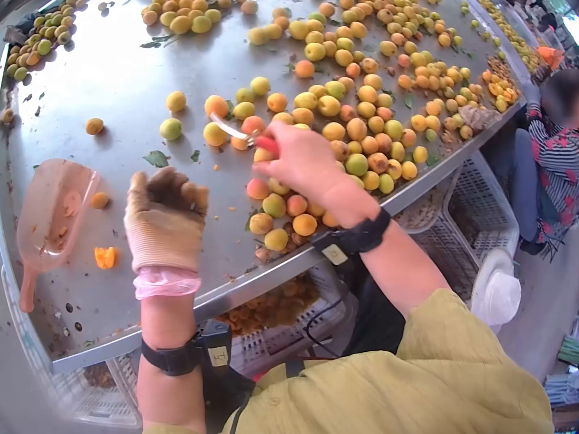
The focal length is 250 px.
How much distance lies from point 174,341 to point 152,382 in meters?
0.072

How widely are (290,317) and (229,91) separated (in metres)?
0.598

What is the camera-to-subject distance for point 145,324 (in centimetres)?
21.6

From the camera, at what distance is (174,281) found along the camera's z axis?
0.218m

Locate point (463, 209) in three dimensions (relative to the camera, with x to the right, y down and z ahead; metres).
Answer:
(0.821, -0.025, 0.980)

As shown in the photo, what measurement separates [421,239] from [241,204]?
79.6cm

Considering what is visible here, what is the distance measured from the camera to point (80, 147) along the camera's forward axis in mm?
344

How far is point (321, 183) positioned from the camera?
297mm

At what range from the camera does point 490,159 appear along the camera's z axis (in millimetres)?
744

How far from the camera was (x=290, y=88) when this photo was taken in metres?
0.461

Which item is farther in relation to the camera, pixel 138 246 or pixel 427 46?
pixel 427 46

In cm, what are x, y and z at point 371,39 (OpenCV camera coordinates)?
(23.3, -46.0, 52.2)

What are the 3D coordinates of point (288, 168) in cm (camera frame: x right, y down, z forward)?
(-0.1, -6.0, 30.9)

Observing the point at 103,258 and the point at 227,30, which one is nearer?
the point at 103,258

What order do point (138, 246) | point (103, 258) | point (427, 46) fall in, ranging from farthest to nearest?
point (427, 46), point (103, 258), point (138, 246)

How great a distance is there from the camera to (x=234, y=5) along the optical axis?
1.494ft

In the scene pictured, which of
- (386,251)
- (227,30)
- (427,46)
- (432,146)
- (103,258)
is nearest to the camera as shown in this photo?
(386,251)

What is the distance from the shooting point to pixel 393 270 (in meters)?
0.296

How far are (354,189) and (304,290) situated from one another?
466mm

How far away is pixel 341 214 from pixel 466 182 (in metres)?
0.959

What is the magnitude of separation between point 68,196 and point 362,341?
607 millimetres

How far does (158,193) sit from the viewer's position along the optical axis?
0.856 ft
